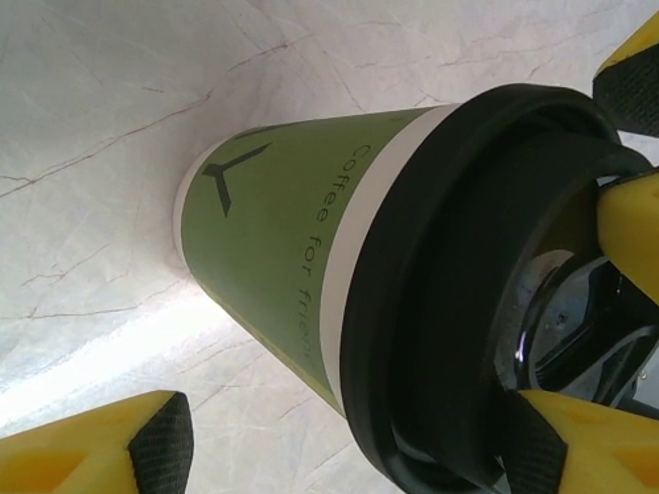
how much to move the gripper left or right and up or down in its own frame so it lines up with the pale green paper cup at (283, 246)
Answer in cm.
left 1.3, up 2.1
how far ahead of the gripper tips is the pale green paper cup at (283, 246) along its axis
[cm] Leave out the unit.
2.6
